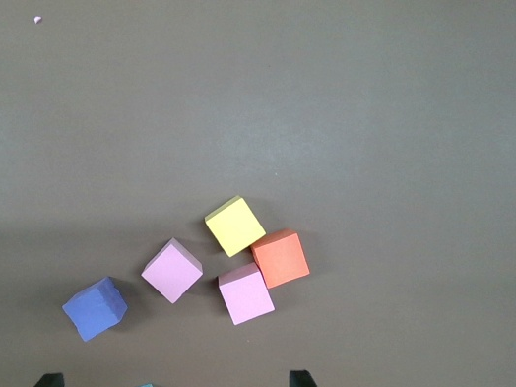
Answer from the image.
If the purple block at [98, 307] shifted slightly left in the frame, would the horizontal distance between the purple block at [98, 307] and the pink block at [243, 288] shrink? no
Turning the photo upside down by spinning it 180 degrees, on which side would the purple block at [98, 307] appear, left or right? right
